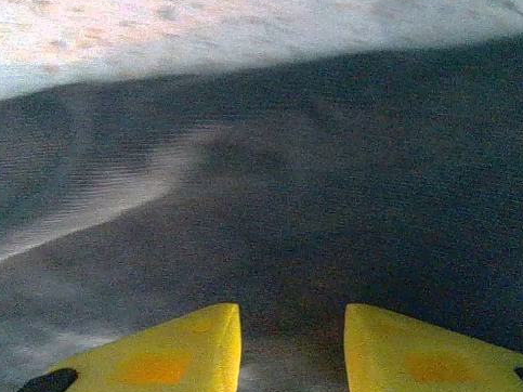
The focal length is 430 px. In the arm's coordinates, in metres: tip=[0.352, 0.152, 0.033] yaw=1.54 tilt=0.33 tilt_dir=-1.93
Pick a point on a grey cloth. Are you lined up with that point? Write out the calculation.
Grey cloth: at (370, 173)
Going straight down, the gripper lands at: (305, 294)
Gap right in the image ≈ 0.013 m
Gap up in the image ≈ 0.031 m
Image right, in the arm's axes = (cos(yaw), sin(yaw)) = (cos(1.54), sin(1.54)) = (0.031, 1.000)
Image up, in the arm's axes = (-sin(yaw), cos(yaw)) = (-1.000, 0.031)
Move = gap right * image right + gap up * image up = 0.013 * (0.031, 1.000) + 0.031 * (-1.000, 0.031) = (-0.031, 0.014) m
New position = tip + move = (0.352, 0.152) + (-0.031, 0.014) = (0.321, 0.166) m
Length of the move = sqrt((-0.031)^2 + 0.014^2) = 0.034 m
Lined up (within 0.02 m)? 0.034 >= 0.02, so no
